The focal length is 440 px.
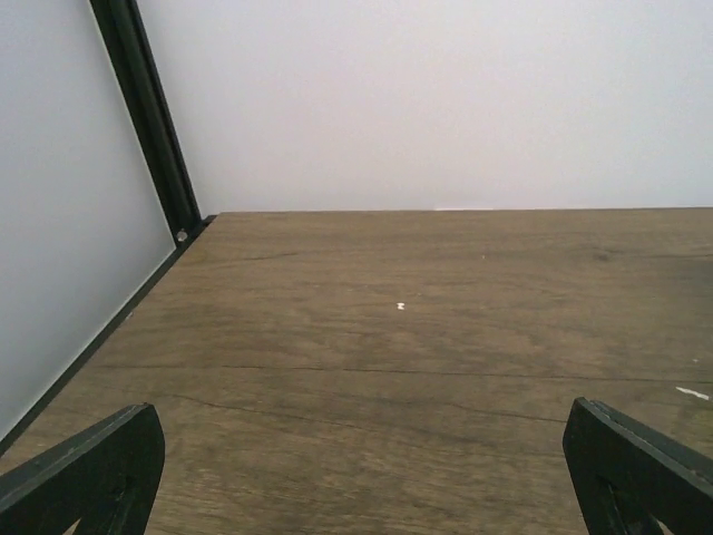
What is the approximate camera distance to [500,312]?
315mm

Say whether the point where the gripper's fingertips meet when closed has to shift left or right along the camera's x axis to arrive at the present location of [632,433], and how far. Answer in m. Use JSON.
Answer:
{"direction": "right", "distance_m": 0.045}

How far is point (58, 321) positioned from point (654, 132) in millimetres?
565

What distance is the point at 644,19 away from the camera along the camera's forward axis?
368 millimetres

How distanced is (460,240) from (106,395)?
1.002 feet

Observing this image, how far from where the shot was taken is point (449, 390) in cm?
25.9

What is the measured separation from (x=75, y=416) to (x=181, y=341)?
3.06 inches

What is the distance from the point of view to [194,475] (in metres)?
0.225

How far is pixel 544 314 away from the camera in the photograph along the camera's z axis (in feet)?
1.011

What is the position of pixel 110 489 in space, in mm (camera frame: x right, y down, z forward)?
(-45, 39, 77)

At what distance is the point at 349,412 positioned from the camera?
0.251m

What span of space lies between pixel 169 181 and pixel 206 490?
1.223ft

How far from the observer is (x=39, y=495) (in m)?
0.061

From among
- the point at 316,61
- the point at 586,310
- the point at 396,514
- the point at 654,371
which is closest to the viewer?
the point at 396,514

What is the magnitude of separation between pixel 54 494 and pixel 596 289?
34.7 centimetres

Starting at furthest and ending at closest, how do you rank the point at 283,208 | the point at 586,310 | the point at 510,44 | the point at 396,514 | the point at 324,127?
the point at 283,208
the point at 324,127
the point at 510,44
the point at 586,310
the point at 396,514

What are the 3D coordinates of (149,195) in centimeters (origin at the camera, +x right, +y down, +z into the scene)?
(-23.5, -8.4, 48.3)

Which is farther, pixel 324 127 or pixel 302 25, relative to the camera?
pixel 324 127

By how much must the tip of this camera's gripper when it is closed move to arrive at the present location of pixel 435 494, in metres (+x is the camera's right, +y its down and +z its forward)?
(0.035, 0.071, 0.111)

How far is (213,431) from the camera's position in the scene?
9.73 inches

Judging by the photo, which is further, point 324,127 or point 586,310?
point 324,127

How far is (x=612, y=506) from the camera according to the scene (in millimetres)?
80

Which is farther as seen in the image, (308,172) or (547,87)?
(308,172)

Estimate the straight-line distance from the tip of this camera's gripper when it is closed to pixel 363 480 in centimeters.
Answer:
13.9

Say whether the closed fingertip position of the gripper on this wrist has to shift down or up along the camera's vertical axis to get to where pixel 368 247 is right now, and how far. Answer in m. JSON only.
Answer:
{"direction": "up", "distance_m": 0.056}

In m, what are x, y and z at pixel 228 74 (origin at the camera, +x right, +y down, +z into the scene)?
(-0.134, -0.200, 0.440)

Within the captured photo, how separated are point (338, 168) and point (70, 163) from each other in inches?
9.86
